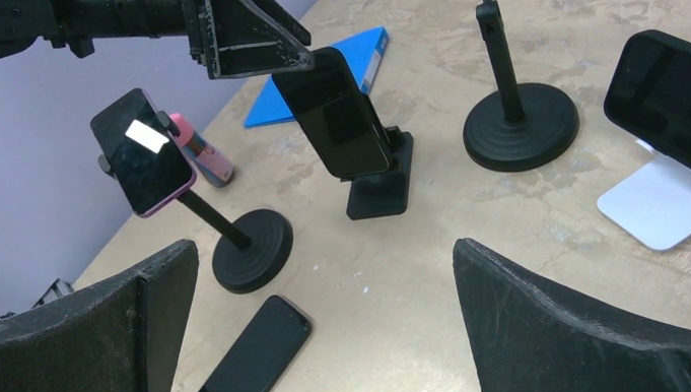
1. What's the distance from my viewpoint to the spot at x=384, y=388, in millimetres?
The camera is 375 millimetres from the spot at x=384, y=388.
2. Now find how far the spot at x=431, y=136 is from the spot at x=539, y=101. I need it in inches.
I get 4.7 inches.
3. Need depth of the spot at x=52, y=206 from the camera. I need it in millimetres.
Somewhere near 665 millimetres.
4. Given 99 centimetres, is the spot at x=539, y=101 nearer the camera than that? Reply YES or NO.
YES
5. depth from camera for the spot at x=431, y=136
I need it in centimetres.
The spot at x=431, y=136 sits about 52.2 centimetres away.
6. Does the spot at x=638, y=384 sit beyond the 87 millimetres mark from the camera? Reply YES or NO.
NO
